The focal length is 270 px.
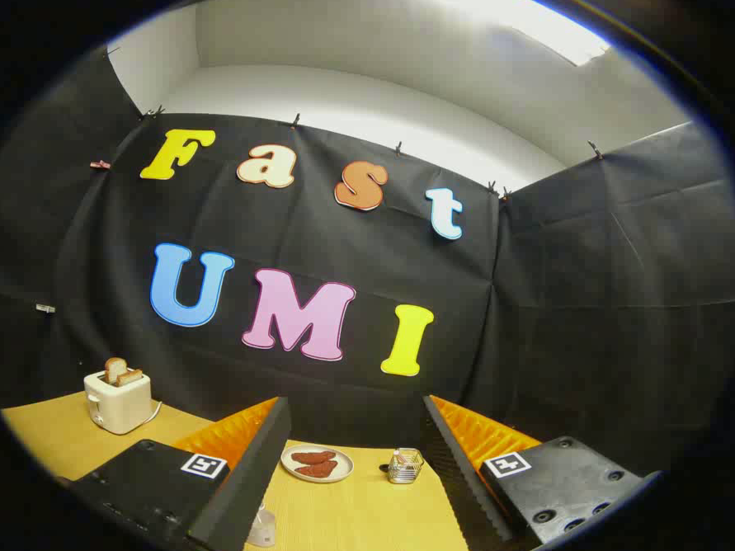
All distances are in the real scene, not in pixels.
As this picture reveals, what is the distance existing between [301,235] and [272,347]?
449mm

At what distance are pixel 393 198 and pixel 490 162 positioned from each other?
1.077 meters

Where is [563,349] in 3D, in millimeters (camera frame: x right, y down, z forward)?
(627, 257, 663)

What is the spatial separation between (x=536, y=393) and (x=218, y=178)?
1.456 m

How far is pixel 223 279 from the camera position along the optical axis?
818 mm

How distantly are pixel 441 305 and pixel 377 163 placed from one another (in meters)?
0.729

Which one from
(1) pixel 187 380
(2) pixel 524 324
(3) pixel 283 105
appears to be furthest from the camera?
(3) pixel 283 105

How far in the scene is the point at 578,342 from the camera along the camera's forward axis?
0.621 meters

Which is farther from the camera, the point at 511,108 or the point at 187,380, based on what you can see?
the point at 511,108

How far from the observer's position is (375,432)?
0.825 metres

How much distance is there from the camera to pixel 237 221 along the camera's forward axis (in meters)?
0.872

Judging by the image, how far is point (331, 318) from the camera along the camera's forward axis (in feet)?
2.880

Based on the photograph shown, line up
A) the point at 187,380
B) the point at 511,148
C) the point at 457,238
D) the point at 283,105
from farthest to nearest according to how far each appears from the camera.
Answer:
the point at 511,148
the point at 283,105
the point at 457,238
the point at 187,380

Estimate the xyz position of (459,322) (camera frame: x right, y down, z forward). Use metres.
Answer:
(0.355, 0.206, 0.988)

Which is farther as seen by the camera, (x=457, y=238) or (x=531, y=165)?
(x=531, y=165)

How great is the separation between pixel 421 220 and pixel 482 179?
59.0 centimetres

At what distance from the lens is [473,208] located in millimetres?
1158

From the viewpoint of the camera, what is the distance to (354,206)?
3.295 ft

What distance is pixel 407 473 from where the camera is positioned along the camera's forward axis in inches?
19.95

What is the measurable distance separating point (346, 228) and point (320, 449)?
0.858 meters

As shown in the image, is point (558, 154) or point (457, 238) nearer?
point (457, 238)

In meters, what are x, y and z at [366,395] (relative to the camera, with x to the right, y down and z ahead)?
(-0.001, 0.474, 0.849)

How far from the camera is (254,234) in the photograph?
0.878 m
